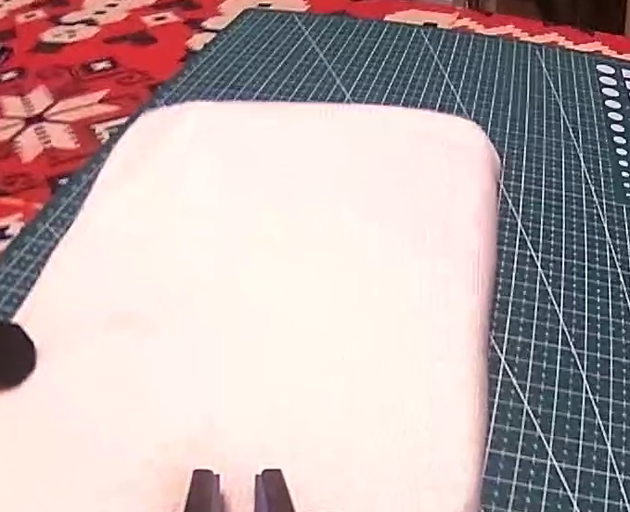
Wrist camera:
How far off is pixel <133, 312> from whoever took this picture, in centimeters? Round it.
20 cm or so.
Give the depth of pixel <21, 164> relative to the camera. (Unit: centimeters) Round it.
Roughly 35 cm from the viewpoint.
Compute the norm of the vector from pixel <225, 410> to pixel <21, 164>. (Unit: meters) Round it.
Close to 0.25 m.
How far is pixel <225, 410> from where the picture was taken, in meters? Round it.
I'd say 0.16 m.
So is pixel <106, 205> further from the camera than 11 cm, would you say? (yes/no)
Yes
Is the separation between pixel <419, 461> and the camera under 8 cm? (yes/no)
No
